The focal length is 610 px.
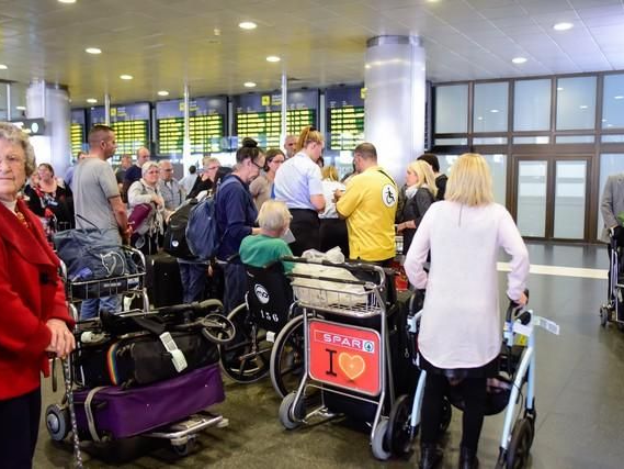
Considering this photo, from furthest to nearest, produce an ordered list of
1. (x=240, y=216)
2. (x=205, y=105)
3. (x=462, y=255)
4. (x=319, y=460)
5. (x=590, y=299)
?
1. (x=205, y=105)
2. (x=590, y=299)
3. (x=240, y=216)
4. (x=319, y=460)
5. (x=462, y=255)

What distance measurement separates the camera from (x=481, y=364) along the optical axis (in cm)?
253

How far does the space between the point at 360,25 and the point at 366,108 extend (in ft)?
4.38

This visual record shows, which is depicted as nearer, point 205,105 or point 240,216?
point 240,216

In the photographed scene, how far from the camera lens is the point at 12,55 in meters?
9.55

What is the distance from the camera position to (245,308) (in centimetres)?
402

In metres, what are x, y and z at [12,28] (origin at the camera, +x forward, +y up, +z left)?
(7.85, 2.65, 3.85)

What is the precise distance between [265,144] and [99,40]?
5399mm

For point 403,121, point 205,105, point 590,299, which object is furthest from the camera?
point 205,105

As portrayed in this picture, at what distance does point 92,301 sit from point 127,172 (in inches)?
175

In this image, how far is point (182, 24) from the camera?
25.5 feet

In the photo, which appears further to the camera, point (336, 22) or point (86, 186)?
point (336, 22)

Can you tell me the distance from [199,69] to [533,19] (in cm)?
585

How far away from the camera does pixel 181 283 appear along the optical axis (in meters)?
5.34

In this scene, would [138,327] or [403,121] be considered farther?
[403,121]

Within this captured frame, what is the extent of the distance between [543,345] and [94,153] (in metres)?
3.80

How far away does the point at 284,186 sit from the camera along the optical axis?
15.5ft

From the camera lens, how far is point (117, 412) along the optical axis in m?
2.75

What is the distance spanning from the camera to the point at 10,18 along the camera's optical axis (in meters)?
7.37

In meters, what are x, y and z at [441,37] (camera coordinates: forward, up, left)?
(8.60, 2.76, -1.82)

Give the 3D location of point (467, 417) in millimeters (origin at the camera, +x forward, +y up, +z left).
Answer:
(2642, -791, -673)

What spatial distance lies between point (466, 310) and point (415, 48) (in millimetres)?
6857

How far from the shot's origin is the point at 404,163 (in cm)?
879
